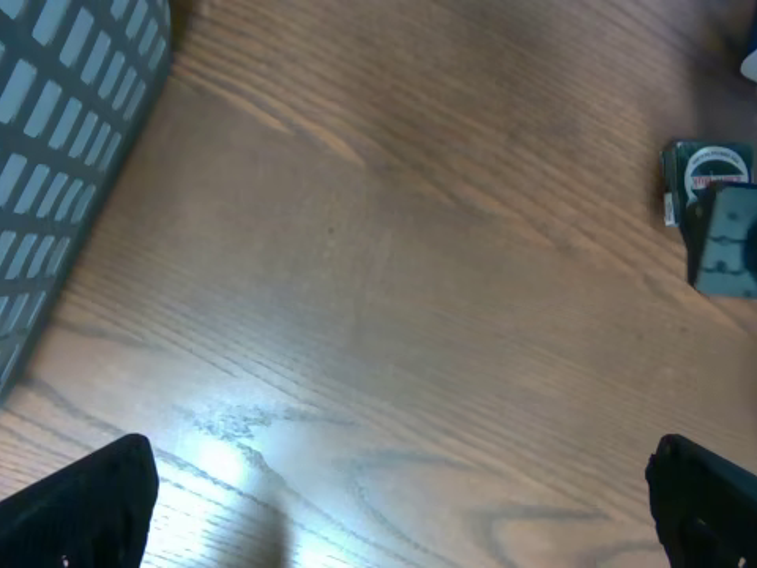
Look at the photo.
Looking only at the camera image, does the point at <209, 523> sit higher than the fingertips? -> No
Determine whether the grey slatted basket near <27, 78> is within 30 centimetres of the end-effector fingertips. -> Yes
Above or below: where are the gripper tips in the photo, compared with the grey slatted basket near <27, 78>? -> Below
